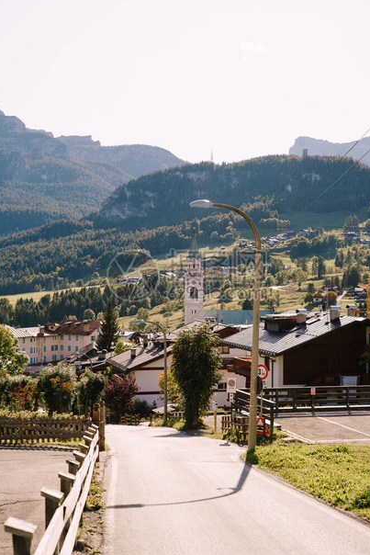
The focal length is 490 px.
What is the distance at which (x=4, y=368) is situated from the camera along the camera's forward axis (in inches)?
2711

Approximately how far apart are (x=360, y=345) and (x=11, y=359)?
51.8m

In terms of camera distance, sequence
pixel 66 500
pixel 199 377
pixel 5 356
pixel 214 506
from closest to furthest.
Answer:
pixel 66 500, pixel 214 506, pixel 199 377, pixel 5 356

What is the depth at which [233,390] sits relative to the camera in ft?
76.9

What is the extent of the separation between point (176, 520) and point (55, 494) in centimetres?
409

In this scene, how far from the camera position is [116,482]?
38.2 feet

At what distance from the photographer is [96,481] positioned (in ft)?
37.8

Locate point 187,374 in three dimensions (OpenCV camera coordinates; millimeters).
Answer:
(157, 5508, 27703)

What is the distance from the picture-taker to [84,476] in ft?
27.9

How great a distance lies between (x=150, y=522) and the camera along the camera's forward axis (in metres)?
8.45

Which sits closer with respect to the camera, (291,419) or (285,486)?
(285,486)

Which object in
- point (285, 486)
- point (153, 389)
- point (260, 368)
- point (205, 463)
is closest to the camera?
point (285, 486)

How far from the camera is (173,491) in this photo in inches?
430

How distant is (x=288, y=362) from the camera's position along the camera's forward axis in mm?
36746

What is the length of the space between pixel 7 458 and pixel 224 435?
9102mm

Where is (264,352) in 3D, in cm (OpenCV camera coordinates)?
(604, 569, 3697)

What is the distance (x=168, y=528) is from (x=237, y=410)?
574 inches

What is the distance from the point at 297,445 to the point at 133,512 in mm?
8432

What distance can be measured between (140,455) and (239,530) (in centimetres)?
916

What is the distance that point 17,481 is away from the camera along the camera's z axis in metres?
11.6

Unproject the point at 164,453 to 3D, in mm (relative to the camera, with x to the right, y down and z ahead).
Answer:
(-699, 6104, 16957)

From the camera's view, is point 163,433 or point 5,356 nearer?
point 163,433

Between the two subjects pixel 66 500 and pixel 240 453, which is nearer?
pixel 66 500
